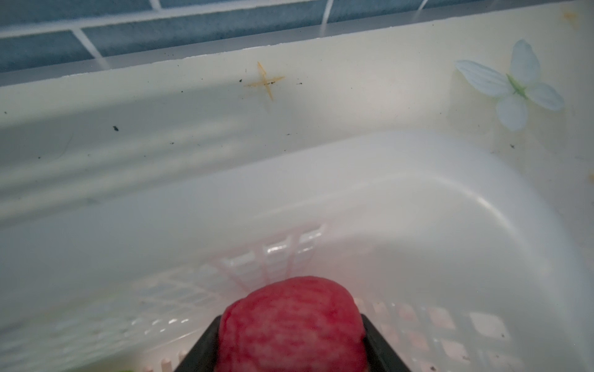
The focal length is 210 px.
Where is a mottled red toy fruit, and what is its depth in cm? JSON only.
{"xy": [294, 345], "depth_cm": 7.1}
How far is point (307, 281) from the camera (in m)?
0.085
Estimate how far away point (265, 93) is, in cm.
17.1
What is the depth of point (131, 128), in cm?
15.0
